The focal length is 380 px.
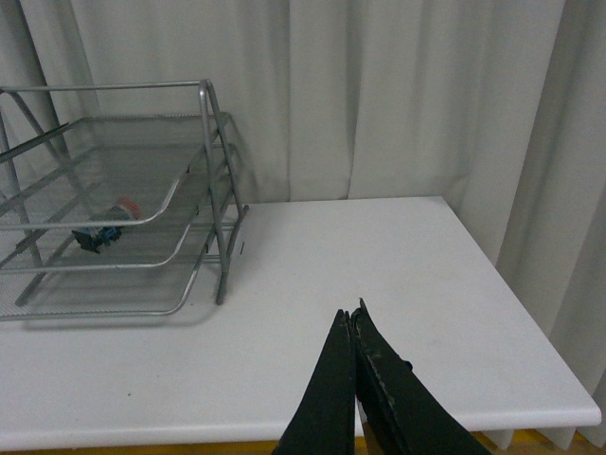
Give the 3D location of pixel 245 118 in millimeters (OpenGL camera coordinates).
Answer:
(-98, 193, -643)

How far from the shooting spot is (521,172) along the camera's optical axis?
653 millimetres

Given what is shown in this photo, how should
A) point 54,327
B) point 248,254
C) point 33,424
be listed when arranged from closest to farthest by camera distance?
point 33,424
point 54,327
point 248,254

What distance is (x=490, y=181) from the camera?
2.191ft

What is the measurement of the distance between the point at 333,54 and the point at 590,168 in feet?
1.525

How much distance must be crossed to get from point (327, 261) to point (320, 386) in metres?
0.514

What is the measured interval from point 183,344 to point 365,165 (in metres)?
0.442

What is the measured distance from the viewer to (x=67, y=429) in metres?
0.359

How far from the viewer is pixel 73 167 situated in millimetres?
598

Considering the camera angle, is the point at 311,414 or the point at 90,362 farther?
the point at 90,362

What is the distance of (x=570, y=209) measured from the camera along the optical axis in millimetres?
665

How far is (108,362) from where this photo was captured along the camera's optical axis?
423 mm

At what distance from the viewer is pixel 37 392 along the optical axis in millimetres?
394

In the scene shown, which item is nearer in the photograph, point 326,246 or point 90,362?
point 90,362

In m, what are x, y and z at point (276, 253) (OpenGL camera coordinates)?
(-0.042, -0.034, -0.600)

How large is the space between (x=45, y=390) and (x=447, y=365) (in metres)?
0.433

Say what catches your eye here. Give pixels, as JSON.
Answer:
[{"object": "rack", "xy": [114, 209]}, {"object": "button", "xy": [101, 230]}]

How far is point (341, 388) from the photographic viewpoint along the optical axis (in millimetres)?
70
